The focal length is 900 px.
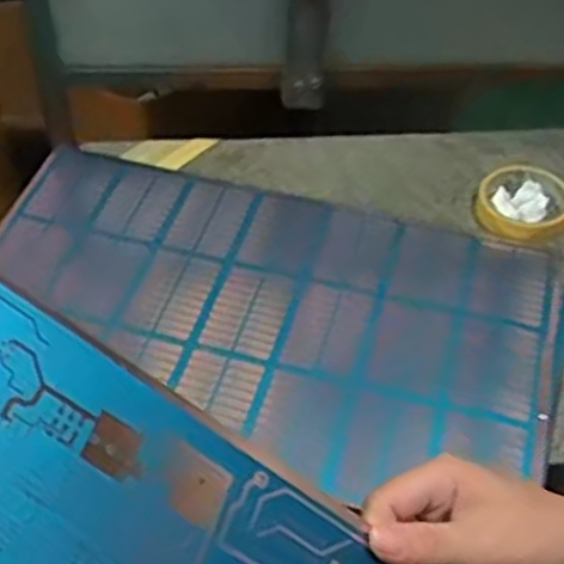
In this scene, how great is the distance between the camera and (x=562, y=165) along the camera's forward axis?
975 millimetres

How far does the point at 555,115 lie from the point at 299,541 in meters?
0.79

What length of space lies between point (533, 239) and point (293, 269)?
23.6 cm

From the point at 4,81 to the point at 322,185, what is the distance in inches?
34.14

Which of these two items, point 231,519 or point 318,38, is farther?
point 318,38

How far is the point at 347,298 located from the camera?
2.605 ft

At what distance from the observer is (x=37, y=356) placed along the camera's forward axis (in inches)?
13.01

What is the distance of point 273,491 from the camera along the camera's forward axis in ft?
1.22

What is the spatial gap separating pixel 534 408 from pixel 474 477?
323 millimetres

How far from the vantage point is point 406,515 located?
41.2 centimetres

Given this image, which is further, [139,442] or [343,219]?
[343,219]

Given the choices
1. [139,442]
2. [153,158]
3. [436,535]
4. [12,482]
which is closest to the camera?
[12,482]

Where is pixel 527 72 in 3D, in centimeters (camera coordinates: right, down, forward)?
(26.9, -22.9, 100.0)

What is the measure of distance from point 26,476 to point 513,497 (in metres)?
0.23

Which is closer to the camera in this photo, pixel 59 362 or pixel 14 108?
pixel 59 362

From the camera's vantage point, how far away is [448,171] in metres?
0.93

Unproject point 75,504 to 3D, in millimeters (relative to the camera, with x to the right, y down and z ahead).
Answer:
(-75, 81, 321)

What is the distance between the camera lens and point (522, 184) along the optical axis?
90.9cm

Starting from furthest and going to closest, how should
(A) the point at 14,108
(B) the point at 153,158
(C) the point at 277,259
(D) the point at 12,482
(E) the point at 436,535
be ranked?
(A) the point at 14,108, (B) the point at 153,158, (C) the point at 277,259, (E) the point at 436,535, (D) the point at 12,482

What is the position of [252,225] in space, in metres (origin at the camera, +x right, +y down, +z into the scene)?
(-0.027, -0.052, 0.822)

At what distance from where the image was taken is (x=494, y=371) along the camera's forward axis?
74.5 centimetres

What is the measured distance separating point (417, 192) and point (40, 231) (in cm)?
37.2

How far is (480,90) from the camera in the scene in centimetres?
99.8
